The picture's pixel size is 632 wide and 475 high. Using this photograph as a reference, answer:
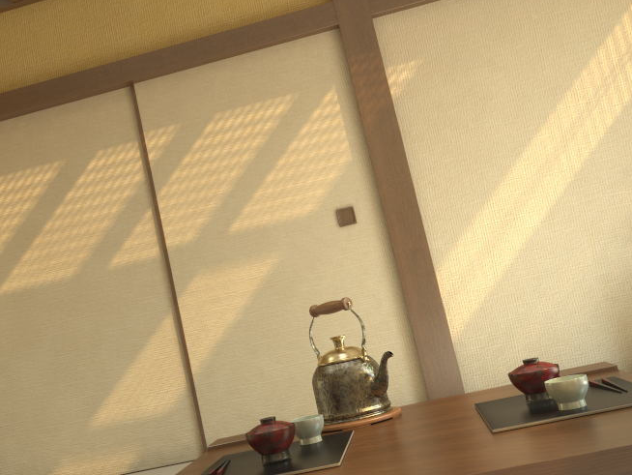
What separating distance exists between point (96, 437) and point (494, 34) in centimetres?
324

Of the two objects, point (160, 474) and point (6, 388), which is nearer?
point (160, 474)

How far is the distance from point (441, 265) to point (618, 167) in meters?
1.08

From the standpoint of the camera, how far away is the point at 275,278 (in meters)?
4.89

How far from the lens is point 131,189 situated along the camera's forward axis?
16.5 ft

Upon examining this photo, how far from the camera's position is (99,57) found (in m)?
5.10

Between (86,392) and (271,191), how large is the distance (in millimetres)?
1604

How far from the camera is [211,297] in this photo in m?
4.92

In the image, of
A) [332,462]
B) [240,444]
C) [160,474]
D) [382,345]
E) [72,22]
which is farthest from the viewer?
[72,22]

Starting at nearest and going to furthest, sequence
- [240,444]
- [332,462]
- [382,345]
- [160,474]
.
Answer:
[332,462] < [240,444] < [160,474] < [382,345]

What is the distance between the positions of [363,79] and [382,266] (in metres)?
1.05

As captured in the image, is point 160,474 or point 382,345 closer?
point 160,474

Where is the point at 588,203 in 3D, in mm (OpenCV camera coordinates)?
(1462, -184, 4737)

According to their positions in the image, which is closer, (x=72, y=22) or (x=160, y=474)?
(x=160, y=474)

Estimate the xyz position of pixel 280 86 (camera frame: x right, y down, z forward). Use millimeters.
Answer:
(-206, -879, 4970)

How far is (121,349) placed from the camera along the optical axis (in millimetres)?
4973

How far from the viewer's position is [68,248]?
506 cm

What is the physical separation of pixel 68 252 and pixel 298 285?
1.41m

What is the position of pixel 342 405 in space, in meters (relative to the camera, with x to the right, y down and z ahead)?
(0.06, 0.39, 2.01)

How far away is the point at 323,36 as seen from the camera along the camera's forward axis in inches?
196

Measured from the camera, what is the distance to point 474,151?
15.8 feet

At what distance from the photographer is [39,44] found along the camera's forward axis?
203 inches

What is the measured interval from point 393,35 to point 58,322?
2588mm
